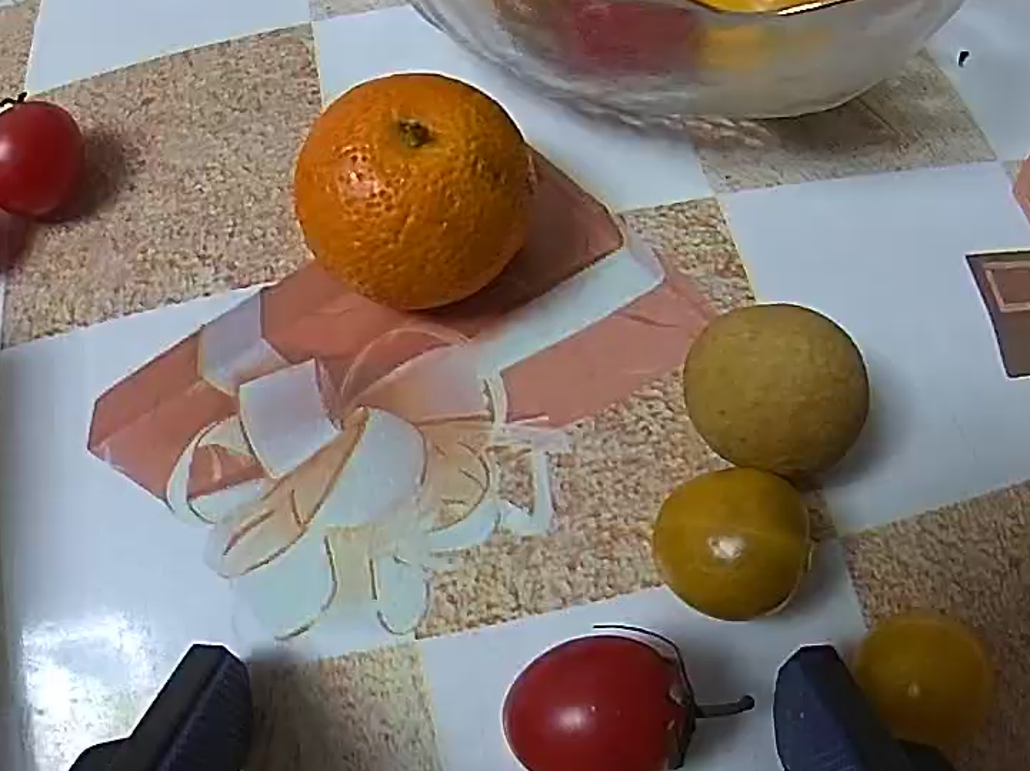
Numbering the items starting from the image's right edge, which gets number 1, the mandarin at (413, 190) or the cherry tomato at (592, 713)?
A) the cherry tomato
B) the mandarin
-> A) the cherry tomato
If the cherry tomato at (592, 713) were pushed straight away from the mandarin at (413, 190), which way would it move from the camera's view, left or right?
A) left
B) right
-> B) right
